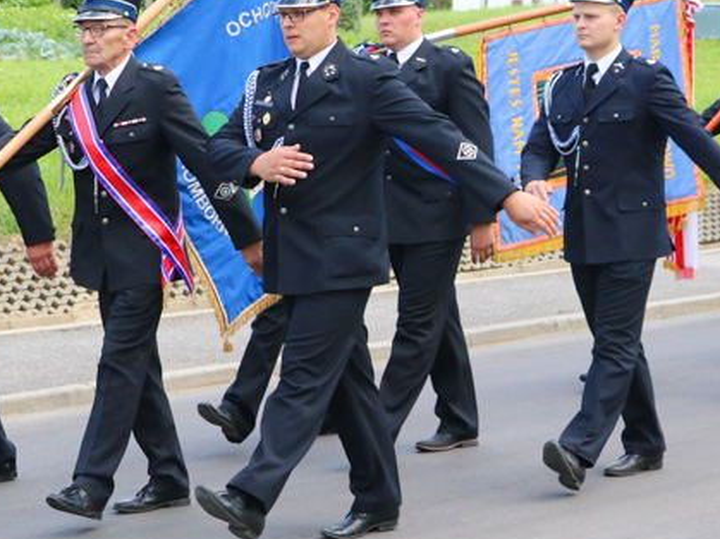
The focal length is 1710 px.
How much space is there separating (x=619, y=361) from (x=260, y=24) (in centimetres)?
268

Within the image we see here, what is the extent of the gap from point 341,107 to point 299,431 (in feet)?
3.99

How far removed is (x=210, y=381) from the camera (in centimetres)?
1080

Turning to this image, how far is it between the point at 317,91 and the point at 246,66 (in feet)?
7.75

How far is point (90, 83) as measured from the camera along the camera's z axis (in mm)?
7072

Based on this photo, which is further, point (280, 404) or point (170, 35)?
point (170, 35)

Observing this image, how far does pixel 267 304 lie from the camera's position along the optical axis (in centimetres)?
843

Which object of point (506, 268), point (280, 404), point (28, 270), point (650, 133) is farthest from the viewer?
point (506, 268)

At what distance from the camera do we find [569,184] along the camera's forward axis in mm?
7895

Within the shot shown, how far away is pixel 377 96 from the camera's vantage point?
634cm

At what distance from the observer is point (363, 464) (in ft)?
21.9

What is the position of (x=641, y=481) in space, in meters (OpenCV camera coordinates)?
(1.27, 0.96, 7.72)

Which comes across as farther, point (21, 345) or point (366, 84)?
point (21, 345)

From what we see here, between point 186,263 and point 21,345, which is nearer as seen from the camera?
point 186,263

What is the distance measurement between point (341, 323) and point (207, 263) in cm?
239

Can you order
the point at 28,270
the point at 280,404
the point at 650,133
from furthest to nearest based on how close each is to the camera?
the point at 28,270 > the point at 650,133 > the point at 280,404

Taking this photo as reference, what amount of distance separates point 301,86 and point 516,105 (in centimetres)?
585

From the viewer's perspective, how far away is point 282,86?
257 inches

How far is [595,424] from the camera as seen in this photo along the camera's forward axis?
7.36m

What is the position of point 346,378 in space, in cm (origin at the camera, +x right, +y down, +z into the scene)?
(-5, 42, 654)

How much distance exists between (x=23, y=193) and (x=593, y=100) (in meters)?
2.60

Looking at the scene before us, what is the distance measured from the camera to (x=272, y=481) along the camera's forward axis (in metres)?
6.19

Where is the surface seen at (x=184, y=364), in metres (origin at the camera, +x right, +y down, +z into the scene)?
(-1.13, 0.62, 11.00)
